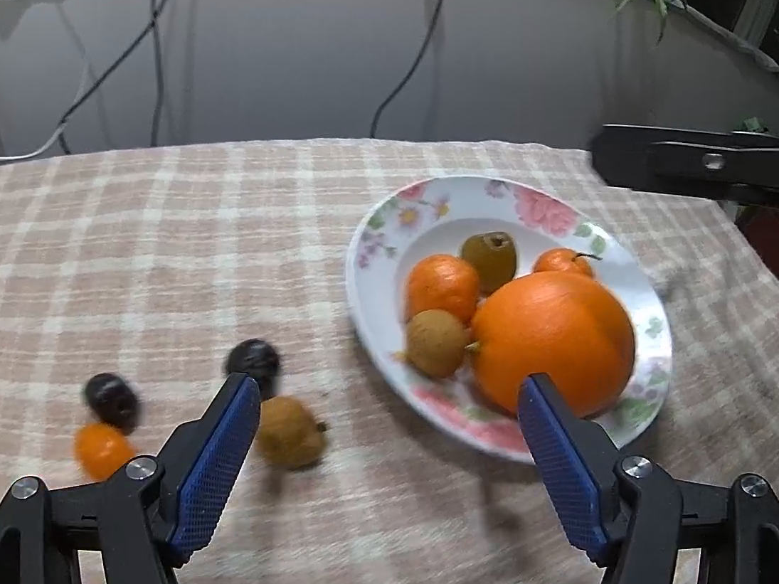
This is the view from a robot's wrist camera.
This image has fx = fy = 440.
Would a gripper starting at the left edge of the image have less or more risk of hitting the checked cloth @ <114, 255> than one at the right edge?

more

To hold on to the small orange kumquat @ <103, 450> for as long as possible while panning, which way should the camera go, right or left?

left

If a banner gradually covered the image from the top down, which of the green-brown fruit @ <491, 251> or the small orange kumquat @ <103, 450> would be hidden first?

the green-brown fruit

